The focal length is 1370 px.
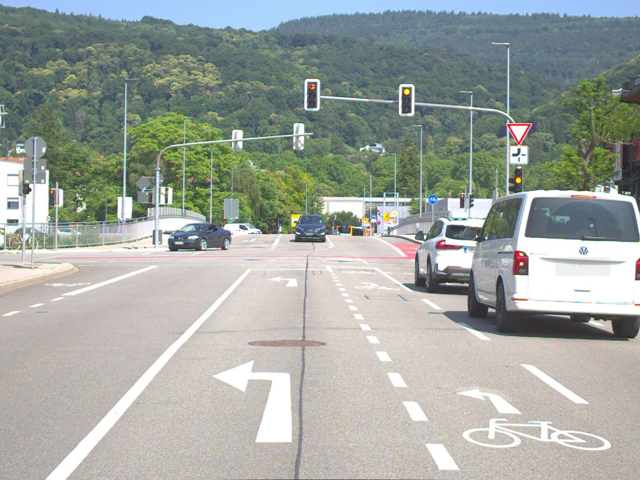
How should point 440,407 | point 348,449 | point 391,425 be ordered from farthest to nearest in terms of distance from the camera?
point 440,407 > point 391,425 > point 348,449

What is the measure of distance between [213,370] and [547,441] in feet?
15.0

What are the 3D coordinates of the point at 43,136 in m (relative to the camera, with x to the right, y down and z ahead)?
(-7.37, -2.75, 36.56)

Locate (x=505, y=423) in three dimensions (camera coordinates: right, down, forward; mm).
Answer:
(1380, 1357, 10228)

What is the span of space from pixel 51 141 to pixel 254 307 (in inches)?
642

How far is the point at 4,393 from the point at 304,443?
11.5 ft

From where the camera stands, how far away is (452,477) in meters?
8.03

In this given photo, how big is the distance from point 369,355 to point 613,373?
2.54 m

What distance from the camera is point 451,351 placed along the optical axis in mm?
15366

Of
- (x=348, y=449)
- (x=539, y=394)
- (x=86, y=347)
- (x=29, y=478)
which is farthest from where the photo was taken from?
(x=86, y=347)

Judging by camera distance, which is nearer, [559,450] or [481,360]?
[559,450]

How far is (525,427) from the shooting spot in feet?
33.0

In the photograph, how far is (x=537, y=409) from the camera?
431 inches

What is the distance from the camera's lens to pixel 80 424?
32.4 feet

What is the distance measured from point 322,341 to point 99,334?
294cm

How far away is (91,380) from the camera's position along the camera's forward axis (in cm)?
1234

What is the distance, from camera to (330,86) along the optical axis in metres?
45.2

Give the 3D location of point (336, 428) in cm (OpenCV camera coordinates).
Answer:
(11, 133, 975)

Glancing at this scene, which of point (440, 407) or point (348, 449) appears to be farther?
point (440, 407)

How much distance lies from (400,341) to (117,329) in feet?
12.5

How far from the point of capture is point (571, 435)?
9767 millimetres

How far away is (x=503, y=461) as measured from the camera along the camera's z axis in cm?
861

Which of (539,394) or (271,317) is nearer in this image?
(539,394)
